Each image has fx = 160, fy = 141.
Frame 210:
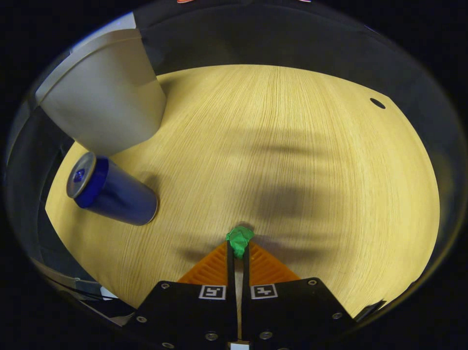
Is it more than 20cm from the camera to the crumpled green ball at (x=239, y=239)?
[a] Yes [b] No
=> [b]
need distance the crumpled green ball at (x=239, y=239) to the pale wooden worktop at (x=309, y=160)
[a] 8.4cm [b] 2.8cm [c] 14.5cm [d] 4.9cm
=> [c]
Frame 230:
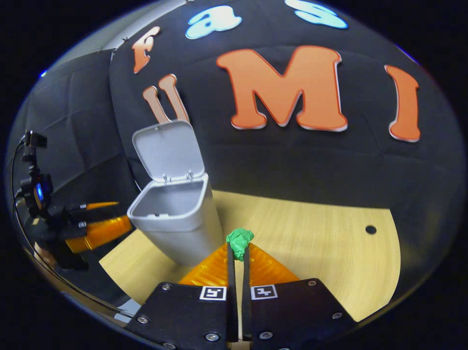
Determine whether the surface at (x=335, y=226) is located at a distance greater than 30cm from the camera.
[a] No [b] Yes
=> [b]
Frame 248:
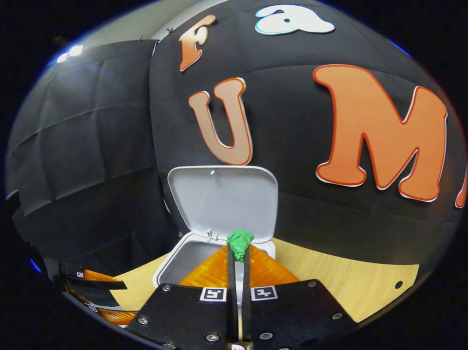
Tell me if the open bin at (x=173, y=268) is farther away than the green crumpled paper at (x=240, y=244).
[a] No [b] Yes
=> [b]
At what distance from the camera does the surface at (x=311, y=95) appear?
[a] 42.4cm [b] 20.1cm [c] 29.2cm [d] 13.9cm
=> [c]
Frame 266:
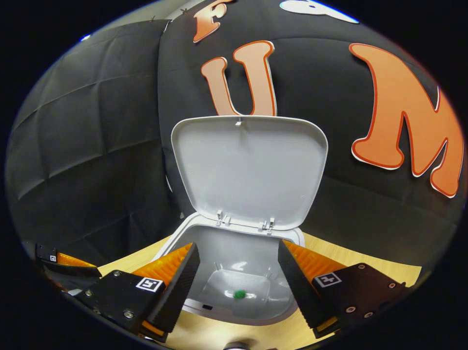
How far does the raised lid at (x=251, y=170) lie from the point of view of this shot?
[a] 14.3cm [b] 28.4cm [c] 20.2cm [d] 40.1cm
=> [c]
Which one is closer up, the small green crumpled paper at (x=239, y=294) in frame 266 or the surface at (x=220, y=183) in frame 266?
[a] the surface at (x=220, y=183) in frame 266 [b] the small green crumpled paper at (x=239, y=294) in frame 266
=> [a]
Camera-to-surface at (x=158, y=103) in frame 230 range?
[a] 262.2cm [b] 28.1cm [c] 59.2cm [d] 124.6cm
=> [c]
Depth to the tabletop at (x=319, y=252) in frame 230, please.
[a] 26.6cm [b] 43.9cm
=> [b]
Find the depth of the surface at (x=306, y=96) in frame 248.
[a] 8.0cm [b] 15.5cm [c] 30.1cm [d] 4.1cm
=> [c]
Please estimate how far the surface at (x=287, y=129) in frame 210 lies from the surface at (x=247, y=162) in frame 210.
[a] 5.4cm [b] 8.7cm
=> [b]
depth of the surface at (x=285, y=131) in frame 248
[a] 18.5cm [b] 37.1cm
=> [b]
